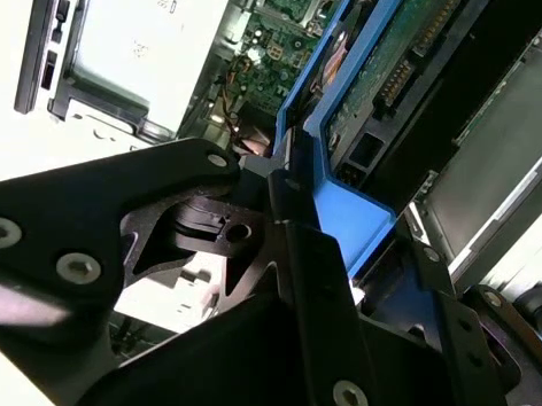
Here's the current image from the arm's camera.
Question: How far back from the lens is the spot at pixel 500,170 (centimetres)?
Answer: 37.2 cm

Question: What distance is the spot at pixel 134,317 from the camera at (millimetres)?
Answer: 643 mm

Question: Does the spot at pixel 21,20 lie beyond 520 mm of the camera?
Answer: no

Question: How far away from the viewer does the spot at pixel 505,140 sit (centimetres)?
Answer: 38.3 cm

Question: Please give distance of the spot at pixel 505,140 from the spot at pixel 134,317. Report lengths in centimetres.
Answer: 51.8 cm

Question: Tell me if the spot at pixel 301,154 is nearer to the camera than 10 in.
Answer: yes

